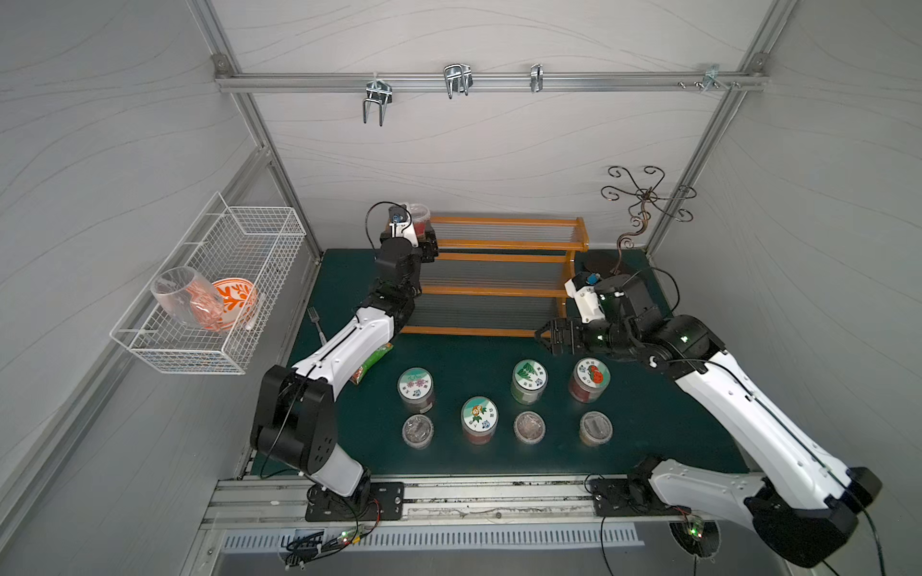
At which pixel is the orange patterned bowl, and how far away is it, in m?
(240, 296), 0.691 m
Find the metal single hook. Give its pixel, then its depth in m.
(536, 80), 0.808 m
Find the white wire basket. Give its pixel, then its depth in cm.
(202, 311), 56.7 cm
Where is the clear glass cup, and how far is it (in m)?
(180, 291), 0.492 m
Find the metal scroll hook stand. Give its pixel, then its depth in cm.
(648, 198), 93.0 cm
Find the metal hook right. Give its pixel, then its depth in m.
(712, 78), 0.789 m
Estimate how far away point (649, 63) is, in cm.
83.8
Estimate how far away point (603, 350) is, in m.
0.584
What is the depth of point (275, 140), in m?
0.966
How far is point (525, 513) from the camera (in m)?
0.742
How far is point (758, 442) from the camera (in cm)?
41.8
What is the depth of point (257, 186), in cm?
87.1
